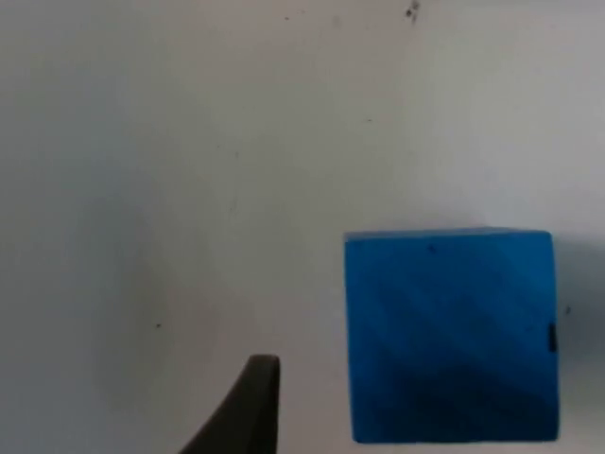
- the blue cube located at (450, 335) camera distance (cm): 13.6
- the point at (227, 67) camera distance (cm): 19.4
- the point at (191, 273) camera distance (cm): 19.4
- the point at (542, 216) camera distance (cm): 18.6
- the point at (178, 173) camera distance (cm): 19.4
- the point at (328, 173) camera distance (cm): 19.1
